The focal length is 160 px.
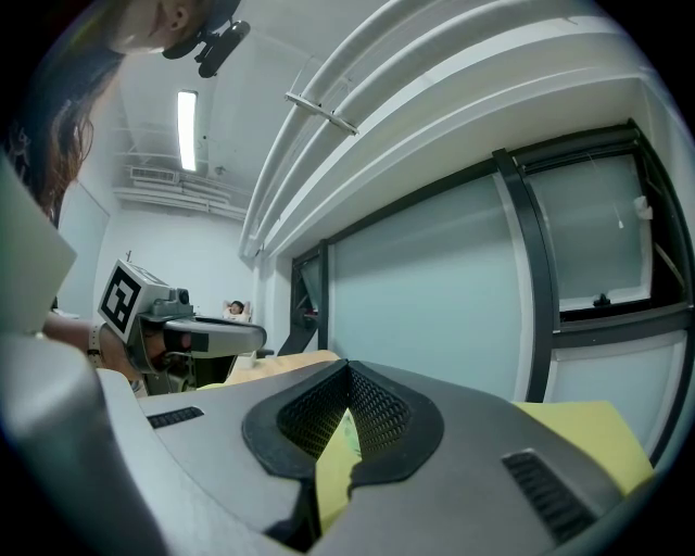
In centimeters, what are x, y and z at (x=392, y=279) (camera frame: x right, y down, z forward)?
(31.8, 1.1, 114.3)

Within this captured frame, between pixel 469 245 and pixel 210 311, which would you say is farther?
pixel 210 311

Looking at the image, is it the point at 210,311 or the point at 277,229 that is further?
the point at 210,311

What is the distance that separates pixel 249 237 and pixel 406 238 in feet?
7.051

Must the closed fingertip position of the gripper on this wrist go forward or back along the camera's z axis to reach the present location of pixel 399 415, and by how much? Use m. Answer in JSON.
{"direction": "back", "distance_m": 0.050}

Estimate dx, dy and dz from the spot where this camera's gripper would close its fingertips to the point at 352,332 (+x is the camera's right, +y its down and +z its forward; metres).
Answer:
(0.046, 0.441, 1.321)

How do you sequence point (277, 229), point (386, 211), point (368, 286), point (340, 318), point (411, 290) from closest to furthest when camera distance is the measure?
point (411, 290), point (386, 211), point (368, 286), point (340, 318), point (277, 229)

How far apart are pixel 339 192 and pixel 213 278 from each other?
274.9 cm

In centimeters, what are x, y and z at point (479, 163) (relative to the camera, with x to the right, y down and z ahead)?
(71.6, -62.6, 63.6)

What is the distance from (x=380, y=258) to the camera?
125.1 centimetres

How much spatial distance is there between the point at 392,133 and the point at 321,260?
1357 mm

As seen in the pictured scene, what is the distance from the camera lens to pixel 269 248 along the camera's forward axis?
8.321ft

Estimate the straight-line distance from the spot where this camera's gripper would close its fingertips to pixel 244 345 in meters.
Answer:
0.112

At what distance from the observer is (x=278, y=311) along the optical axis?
2310mm

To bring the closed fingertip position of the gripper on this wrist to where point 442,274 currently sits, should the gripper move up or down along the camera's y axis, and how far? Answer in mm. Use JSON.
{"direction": "up", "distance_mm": 75}

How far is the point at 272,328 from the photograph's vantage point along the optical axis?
7.405 feet

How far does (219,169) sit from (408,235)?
108.11 inches

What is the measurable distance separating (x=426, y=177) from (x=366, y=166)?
390mm

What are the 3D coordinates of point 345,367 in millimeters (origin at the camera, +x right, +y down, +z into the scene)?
(-1, 58, 97)

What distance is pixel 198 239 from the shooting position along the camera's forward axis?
233.0cm

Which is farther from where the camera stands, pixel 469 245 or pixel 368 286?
pixel 368 286

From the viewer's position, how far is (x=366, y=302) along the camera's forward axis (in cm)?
133.1

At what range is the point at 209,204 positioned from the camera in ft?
7.289

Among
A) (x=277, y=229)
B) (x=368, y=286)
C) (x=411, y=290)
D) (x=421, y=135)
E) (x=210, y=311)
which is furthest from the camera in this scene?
(x=210, y=311)

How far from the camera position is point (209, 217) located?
2.482m

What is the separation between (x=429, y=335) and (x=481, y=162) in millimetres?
1030

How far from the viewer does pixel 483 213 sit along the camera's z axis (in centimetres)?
68.6
